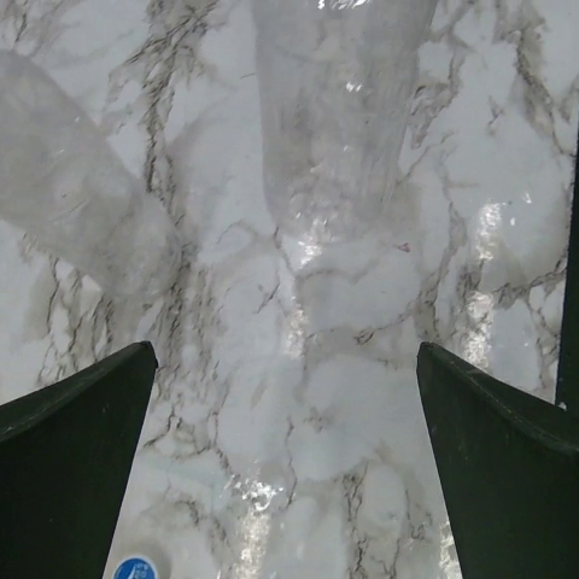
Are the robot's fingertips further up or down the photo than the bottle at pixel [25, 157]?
Down.
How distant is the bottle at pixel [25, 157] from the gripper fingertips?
0.131m.
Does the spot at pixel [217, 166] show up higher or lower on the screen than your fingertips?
Higher.
